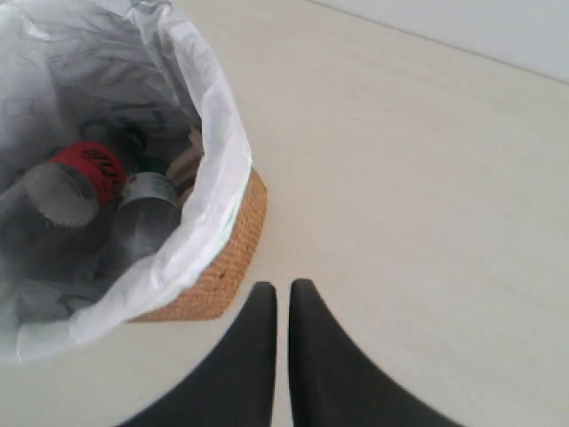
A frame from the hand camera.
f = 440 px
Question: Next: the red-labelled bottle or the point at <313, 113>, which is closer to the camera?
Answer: the red-labelled bottle

